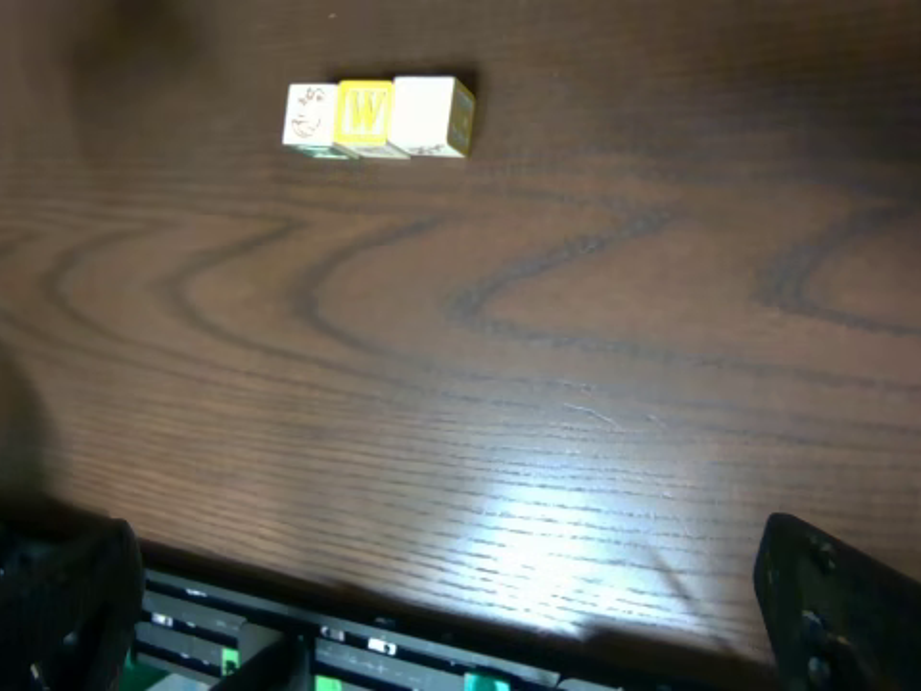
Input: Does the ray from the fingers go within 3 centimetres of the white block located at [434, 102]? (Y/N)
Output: N
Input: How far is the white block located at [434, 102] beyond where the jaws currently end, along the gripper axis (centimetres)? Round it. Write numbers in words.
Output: twenty-two centimetres
